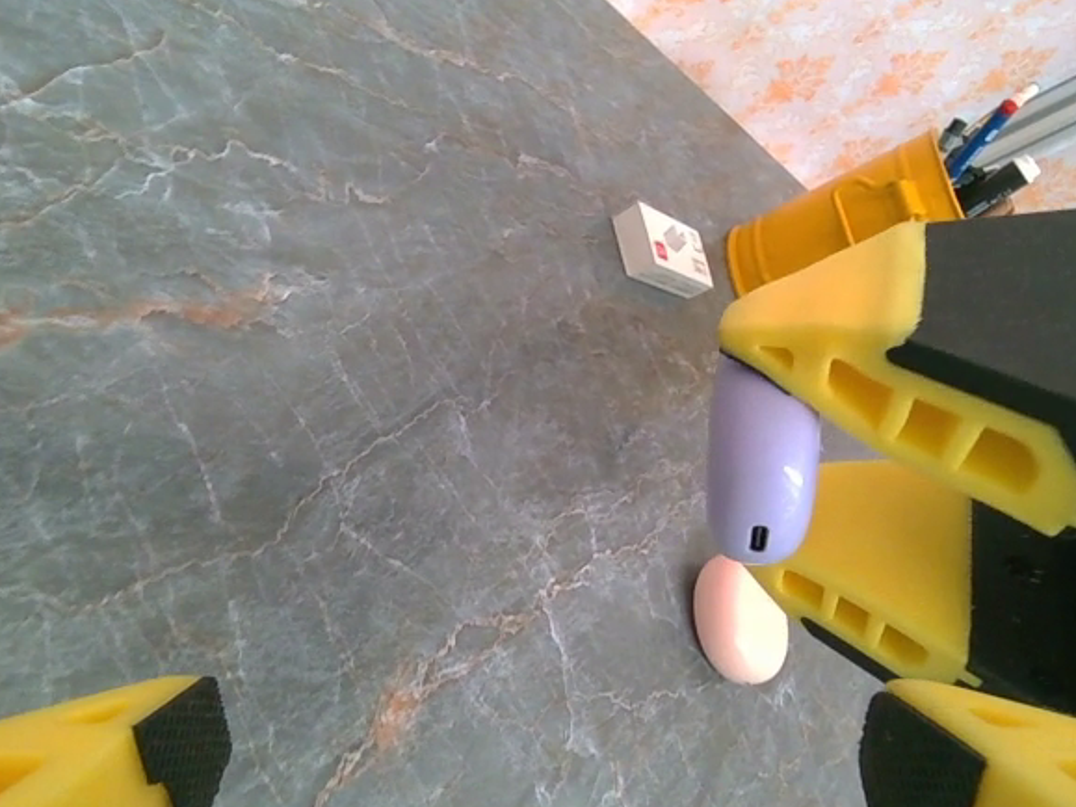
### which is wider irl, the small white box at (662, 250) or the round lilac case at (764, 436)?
small white box

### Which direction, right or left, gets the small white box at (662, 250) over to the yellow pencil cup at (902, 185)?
right

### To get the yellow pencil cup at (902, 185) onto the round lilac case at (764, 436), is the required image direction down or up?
down

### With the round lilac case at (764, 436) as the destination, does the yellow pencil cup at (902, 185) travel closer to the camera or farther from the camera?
closer

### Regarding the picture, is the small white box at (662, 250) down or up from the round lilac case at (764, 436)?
up

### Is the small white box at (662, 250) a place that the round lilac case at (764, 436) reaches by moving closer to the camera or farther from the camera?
farther

